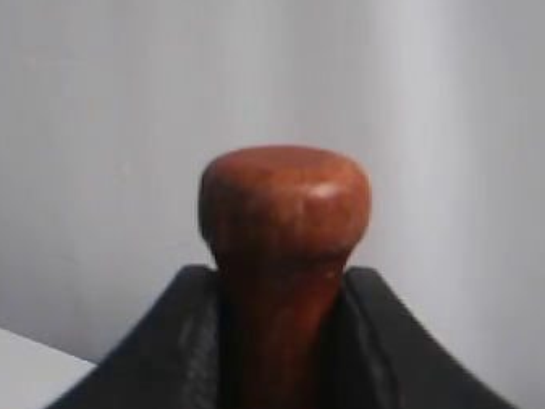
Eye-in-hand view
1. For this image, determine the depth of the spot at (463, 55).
Roughly 21.9in from the viewpoint.
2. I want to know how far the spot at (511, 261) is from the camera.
22.6in.
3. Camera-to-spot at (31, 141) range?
33.6in from the camera.
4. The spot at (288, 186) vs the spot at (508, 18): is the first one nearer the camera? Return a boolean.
True
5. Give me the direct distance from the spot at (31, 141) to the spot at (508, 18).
Roughly 20.9in in a straight line.
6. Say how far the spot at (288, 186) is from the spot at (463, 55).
About 18.9in, straight-line.
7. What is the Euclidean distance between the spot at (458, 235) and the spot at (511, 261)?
About 1.6in.
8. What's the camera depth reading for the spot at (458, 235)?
Looks like 23.2in.
